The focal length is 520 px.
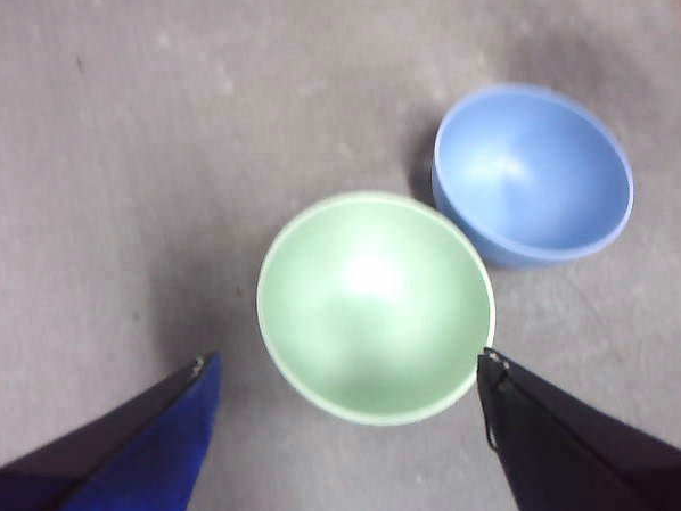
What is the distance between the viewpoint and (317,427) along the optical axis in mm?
362

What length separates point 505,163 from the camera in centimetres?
45.7

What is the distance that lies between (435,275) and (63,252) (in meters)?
0.284

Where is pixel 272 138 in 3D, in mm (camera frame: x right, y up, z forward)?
(-61, 106, 471)

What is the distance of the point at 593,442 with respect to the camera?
8.5 centimetres

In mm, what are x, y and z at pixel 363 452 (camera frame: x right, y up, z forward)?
(16, -136, 356)

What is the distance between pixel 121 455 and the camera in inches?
3.36

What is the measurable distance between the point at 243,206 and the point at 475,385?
235 mm

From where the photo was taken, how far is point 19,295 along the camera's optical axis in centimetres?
38.5

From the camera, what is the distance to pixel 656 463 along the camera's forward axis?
0.249 ft

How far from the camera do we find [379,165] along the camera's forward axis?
0.468 meters

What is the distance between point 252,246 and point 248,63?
0.202 m

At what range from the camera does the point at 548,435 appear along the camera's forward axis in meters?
0.095

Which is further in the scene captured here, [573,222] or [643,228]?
[643,228]

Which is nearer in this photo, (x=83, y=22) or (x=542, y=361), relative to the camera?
(x=542, y=361)

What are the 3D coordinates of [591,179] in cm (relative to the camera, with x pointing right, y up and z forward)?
(20.2, 6.1, 41.5)

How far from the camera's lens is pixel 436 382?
12.88 inches

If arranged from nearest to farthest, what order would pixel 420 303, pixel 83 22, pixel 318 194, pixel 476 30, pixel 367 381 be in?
pixel 367 381 → pixel 420 303 → pixel 318 194 → pixel 83 22 → pixel 476 30

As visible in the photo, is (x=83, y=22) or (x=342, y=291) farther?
(x=83, y=22)

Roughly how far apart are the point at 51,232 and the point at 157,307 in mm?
107

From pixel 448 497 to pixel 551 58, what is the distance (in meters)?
0.450

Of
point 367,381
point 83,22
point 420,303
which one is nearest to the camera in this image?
point 367,381

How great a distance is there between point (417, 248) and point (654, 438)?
292mm
